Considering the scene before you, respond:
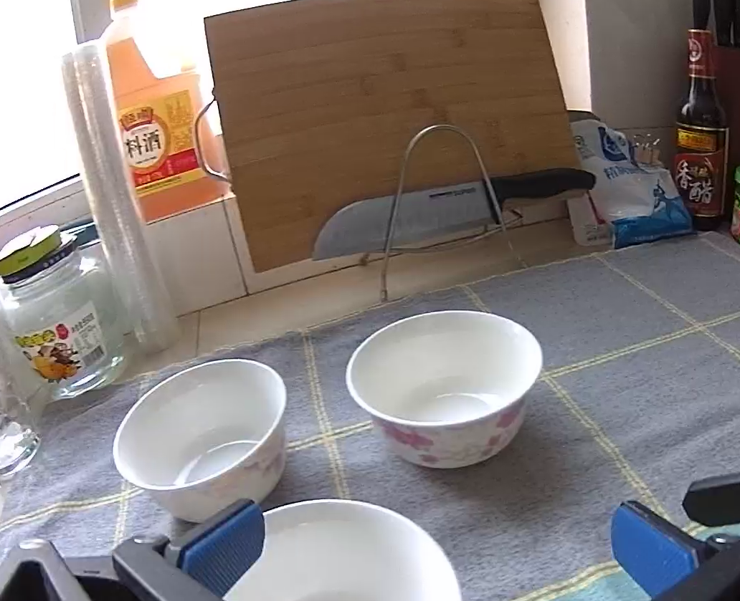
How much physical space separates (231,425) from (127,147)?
1.067 feet

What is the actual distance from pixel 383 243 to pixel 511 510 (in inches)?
11.76

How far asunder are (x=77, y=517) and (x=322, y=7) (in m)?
0.48

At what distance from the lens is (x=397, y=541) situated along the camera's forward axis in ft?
0.68

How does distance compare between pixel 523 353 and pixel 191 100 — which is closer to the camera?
pixel 523 353

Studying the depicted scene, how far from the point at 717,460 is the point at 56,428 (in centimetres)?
51.0

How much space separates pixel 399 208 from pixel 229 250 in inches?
7.43

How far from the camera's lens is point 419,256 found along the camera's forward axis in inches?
22.87

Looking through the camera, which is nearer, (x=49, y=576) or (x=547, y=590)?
(x=49, y=576)

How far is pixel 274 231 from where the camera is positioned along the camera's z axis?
1.569ft

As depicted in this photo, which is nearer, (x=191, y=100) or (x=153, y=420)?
(x=153, y=420)

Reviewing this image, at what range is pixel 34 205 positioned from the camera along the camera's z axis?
57.9 cm

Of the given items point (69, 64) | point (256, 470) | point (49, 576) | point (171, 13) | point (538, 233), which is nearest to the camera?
point (49, 576)

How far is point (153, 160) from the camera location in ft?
1.66

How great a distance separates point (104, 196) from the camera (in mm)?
440

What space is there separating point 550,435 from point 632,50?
20.95 inches

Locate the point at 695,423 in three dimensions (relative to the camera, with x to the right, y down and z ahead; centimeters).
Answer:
(20.5, 7.3, 28.7)

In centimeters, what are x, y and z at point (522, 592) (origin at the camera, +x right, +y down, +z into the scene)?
(6.9, 13.5, 21.6)

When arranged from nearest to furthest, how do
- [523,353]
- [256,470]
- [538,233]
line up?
1. [256,470]
2. [523,353]
3. [538,233]

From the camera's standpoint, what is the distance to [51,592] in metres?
0.07

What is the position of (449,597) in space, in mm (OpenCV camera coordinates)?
(27, 107, 172)

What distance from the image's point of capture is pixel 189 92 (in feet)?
1.62

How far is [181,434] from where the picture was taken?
0.33 metres
